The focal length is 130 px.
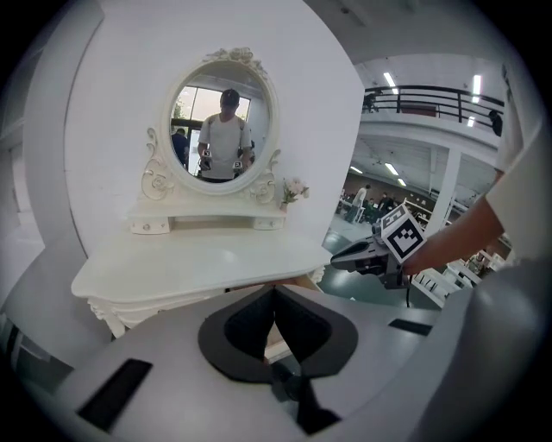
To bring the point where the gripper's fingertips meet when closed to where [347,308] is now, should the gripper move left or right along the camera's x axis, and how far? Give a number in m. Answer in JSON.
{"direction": "right", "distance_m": 0.036}

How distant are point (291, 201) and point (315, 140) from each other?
0.430 m

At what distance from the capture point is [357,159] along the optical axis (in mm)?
4144

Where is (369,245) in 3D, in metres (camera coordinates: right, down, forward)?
(0.203, 0.050, 0.241)

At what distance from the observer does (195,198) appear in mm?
549

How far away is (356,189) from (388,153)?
2247 millimetres

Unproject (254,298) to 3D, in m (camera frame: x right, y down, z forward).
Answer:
(-0.014, 0.053, 0.082)

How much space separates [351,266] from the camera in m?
0.244

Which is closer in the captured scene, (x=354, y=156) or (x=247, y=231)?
(x=247, y=231)

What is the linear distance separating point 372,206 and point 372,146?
2766 millimetres

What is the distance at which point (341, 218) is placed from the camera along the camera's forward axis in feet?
17.252

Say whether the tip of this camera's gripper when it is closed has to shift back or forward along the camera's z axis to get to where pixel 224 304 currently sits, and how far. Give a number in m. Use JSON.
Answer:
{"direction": "back", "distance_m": 0.037}

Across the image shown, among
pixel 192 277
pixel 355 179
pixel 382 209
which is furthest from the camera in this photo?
pixel 355 179

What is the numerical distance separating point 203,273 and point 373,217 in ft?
20.735

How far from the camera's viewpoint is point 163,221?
1.386 feet

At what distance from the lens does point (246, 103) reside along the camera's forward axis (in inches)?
19.05

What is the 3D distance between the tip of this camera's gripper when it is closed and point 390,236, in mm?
201

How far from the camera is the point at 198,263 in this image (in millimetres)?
371

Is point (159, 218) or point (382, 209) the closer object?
point (159, 218)

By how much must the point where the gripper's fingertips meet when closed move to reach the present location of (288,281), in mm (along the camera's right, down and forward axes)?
(54, 217, 447)

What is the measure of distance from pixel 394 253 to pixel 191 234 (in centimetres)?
64.5

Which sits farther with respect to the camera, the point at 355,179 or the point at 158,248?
the point at 355,179

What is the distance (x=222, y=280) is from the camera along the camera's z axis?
1.125 ft

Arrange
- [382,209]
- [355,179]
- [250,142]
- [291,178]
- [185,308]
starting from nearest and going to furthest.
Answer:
1. [185,308]
2. [250,142]
3. [291,178]
4. [382,209]
5. [355,179]

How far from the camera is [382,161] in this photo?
356.9 cm

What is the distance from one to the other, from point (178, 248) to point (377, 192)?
6.397 m

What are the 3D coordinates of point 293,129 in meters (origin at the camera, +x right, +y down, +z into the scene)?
(0.105, -0.512, 0.630)
